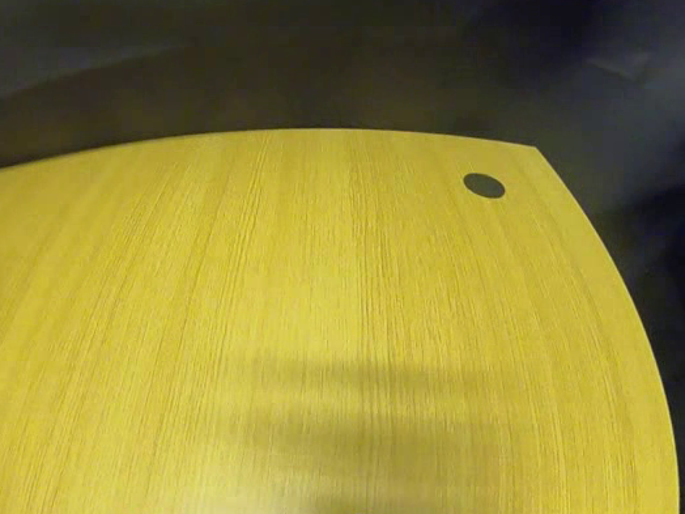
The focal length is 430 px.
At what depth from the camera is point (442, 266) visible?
0.430 metres

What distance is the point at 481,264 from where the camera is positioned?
43.5cm

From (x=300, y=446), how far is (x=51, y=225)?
46.5 cm

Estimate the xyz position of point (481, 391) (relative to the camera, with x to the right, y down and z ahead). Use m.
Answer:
(0.122, 0.121, 0.326)

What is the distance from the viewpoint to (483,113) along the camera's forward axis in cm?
56.8

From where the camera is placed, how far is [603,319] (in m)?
0.393

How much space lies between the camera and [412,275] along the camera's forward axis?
41.8cm

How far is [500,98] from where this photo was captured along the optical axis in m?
0.542

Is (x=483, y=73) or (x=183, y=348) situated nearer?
(x=183, y=348)

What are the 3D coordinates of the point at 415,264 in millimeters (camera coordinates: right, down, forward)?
(75, 7, 428)

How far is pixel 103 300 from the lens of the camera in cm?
38.0

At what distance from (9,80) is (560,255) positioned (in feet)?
2.594

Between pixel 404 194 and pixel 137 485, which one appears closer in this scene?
pixel 137 485

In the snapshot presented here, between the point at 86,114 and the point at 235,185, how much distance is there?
11.24 inches

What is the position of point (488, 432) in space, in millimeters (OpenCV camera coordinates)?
(125, 150, 299)

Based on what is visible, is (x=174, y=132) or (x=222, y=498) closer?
(x=222, y=498)

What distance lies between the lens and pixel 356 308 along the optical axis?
0.384m

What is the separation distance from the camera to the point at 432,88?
1.778 feet

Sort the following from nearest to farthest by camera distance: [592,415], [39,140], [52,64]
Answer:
1. [592,415]
2. [52,64]
3. [39,140]

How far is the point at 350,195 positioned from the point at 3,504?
52.5 cm

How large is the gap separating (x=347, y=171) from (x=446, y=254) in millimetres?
189

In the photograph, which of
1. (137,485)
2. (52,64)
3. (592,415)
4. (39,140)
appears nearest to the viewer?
(137,485)

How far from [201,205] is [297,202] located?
0.116 meters
